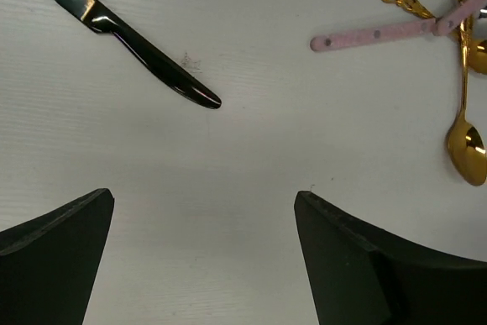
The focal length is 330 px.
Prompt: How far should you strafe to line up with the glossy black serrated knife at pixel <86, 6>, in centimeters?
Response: 8.2 cm to the left

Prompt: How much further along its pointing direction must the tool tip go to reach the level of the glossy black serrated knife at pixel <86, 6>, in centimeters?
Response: 13.6 cm

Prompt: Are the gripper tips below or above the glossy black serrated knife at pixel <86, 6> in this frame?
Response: below

